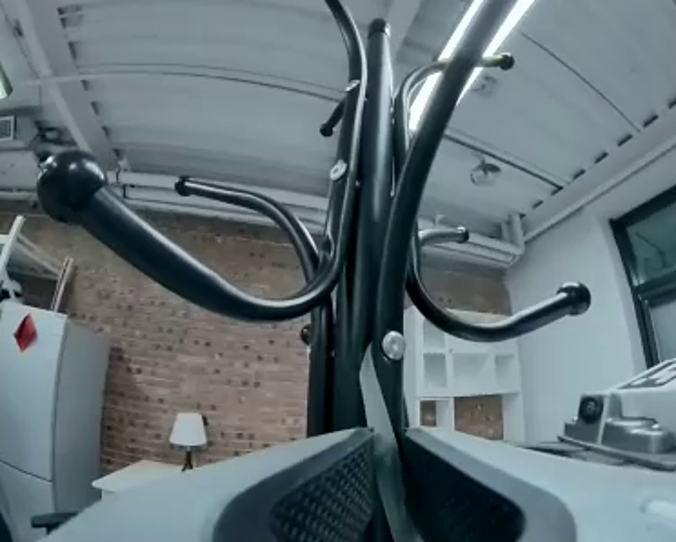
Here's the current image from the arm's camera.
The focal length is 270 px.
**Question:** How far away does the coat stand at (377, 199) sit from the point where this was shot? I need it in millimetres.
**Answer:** 151

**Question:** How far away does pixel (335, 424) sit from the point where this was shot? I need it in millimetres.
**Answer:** 127

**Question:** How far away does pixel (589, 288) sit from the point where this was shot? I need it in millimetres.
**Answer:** 1559

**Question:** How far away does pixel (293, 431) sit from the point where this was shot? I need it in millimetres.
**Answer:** 1687

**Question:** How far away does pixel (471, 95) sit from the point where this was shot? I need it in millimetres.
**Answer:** 1353

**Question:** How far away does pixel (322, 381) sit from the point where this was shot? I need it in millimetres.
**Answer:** 129

